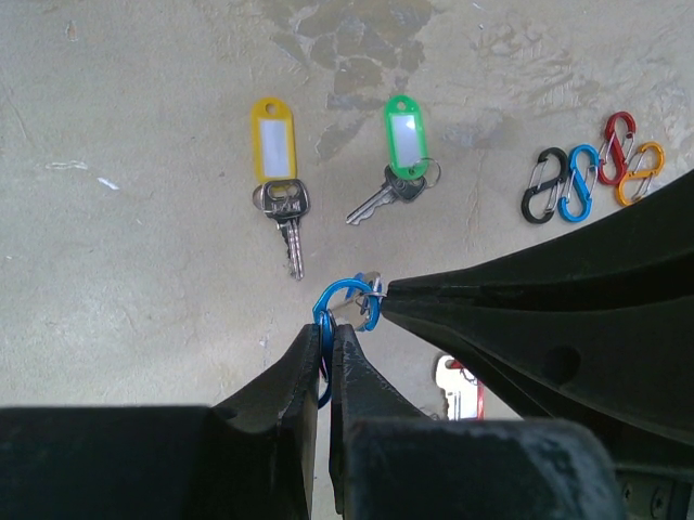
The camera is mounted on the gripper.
> In the camera image, which one lacks the other on its right side: the green-tagged key at <403, 116> or the yellow-tagged key at <271, 116>?
the green-tagged key
> Would it be wrong to deny that the green-tagged key at <403, 116> is to the left of the yellow-tagged key at <271, 116>, from the camera's perspective?
no
